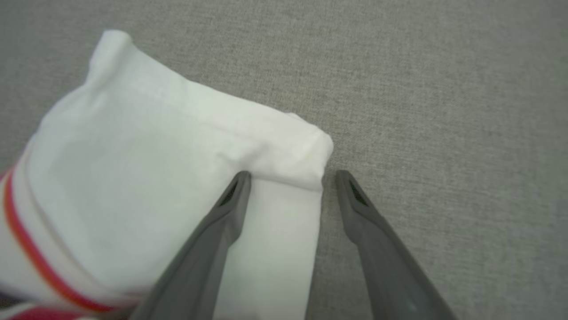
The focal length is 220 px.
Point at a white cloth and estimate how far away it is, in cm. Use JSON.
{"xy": [147, 139], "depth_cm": 10.6}
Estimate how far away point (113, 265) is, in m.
0.09
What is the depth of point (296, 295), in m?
0.09
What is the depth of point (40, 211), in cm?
9.1
